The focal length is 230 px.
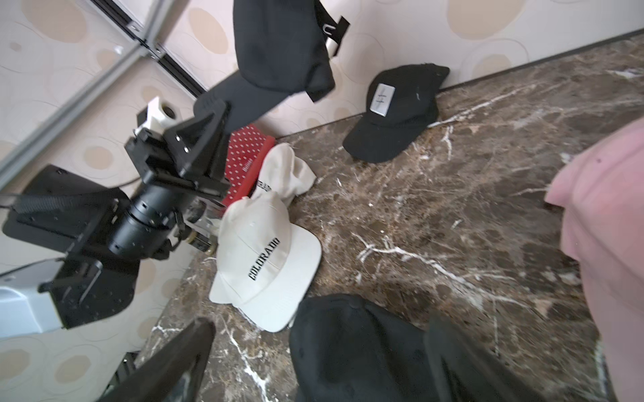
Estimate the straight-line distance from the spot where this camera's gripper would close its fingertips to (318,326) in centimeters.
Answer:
16.5

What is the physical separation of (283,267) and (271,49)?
32.6cm

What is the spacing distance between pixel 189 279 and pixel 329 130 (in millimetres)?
557

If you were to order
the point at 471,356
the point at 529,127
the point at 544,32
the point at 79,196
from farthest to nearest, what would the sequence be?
the point at 544,32 > the point at 529,127 > the point at 79,196 > the point at 471,356

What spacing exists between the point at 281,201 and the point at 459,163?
1.076ft

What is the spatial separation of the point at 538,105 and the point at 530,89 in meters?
0.036

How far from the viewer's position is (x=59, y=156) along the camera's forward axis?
54.1cm

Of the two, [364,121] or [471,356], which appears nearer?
[471,356]

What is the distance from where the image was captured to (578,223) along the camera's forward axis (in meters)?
0.188

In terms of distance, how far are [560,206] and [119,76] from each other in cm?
93.9

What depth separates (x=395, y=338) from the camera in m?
0.211

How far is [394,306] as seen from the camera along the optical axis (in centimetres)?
29.0

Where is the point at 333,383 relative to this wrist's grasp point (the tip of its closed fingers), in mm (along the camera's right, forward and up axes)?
(11, 104, -101)

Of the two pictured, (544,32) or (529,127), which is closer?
(529,127)

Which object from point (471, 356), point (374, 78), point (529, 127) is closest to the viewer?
point (471, 356)

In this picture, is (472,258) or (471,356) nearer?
(471,356)

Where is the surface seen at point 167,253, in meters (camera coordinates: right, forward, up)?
(-0.204, 0.299, -0.067)

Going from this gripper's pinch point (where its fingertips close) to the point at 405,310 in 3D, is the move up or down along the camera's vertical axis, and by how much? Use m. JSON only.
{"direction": "down", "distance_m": 0.078}

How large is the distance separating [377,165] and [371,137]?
0.188ft

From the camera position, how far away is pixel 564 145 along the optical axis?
0.271m

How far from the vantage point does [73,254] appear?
23.6cm

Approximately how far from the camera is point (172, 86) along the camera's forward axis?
717 mm

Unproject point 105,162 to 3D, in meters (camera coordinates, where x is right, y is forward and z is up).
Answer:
(-0.579, 0.603, 0.094)

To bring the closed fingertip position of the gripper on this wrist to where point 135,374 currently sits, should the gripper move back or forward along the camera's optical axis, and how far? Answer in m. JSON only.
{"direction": "back", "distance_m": 0.032}

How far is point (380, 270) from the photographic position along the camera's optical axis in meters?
0.326

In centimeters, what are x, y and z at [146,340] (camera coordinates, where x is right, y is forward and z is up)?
(-52.0, 66.9, -39.1)

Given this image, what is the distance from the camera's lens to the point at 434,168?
36.0 cm
